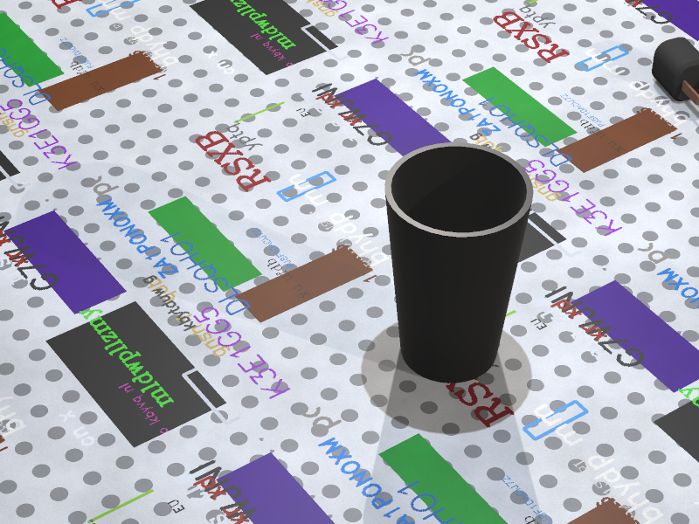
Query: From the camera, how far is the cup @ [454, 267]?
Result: The cup @ [454, 267] sits about 86 cm away.
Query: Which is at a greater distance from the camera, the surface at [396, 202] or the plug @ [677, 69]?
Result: The plug @ [677, 69], I'd say.
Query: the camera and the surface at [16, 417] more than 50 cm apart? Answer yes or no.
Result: yes
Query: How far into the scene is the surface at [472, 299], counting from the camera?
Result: 88 cm from the camera.
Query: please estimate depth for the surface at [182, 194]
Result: Maybe 103 cm.
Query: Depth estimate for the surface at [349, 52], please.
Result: I'd estimate 113 cm.
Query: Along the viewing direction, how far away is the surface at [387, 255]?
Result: Roughly 99 cm from the viewpoint.
